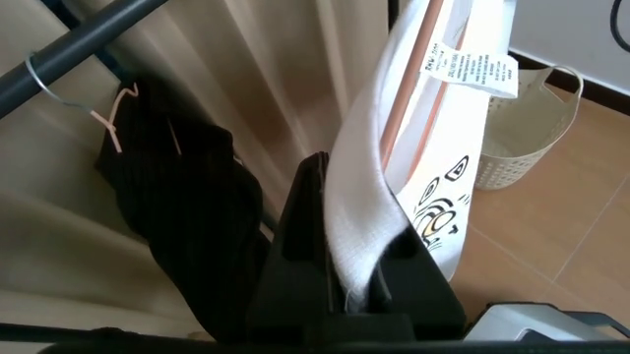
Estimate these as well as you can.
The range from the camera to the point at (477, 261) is 1208 millimetres.
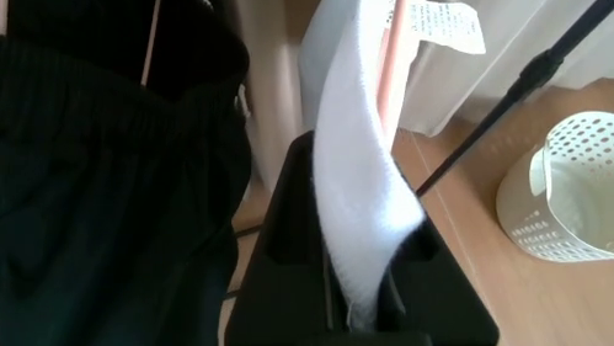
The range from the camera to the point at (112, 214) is 217 millimetres.
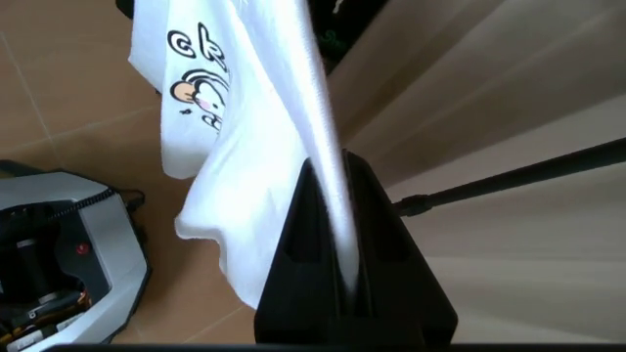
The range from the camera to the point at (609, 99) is 388 millimetres.
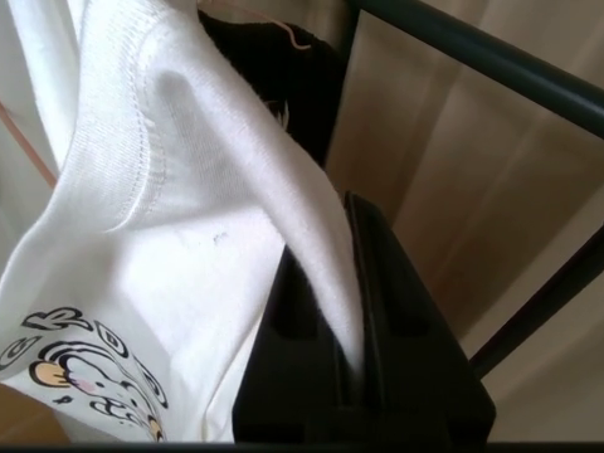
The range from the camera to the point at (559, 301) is 292 millimetres.
